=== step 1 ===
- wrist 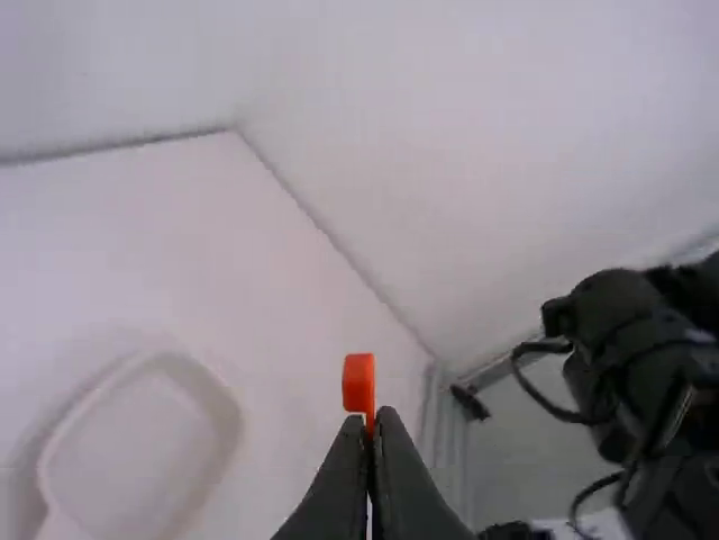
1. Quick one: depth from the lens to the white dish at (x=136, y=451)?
Approximately 404mm.
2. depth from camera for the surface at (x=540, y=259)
Estimated at 901mm.
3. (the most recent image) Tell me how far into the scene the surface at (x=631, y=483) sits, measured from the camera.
The camera is 210mm from the surface at (x=631, y=483).
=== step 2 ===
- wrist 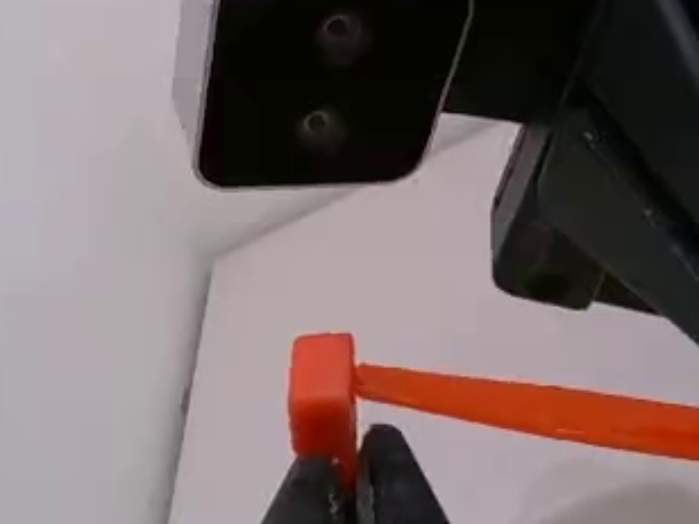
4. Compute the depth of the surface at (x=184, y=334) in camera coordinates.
Its depth is about 933mm.
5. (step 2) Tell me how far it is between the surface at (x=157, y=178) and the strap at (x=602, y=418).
~967mm
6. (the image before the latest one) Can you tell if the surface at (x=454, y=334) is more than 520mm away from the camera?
yes
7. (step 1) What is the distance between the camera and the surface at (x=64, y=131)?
About 525mm.
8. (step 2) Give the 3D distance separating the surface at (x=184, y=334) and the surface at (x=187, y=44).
814mm or so.
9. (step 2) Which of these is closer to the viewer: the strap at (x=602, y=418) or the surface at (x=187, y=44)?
The strap at (x=602, y=418) is the nearer one.
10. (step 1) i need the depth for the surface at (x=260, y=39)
About 730mm.
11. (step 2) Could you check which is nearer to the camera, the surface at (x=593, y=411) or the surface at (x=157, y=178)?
The closer one is the surface at (x=593, y=411).
